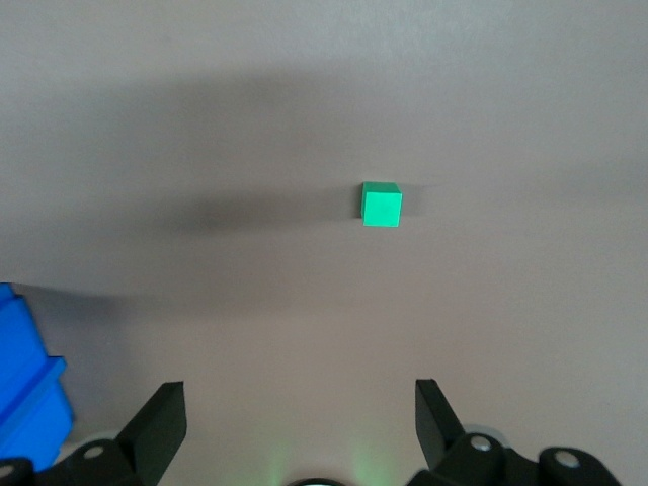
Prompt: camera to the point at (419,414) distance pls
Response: That's 0.140 m.

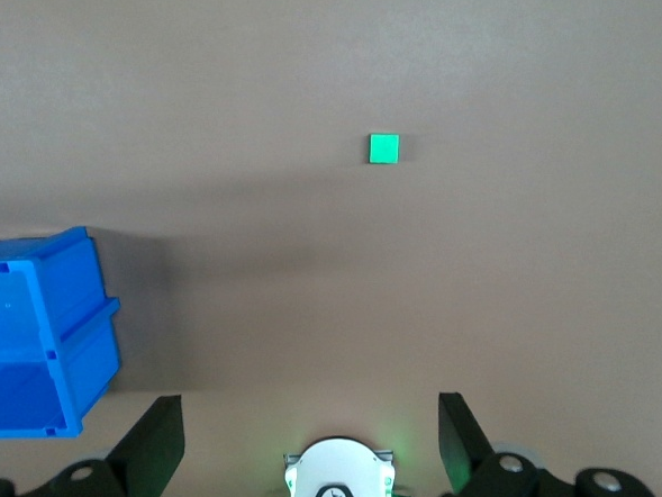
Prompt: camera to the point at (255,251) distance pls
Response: That's 0.638 m.

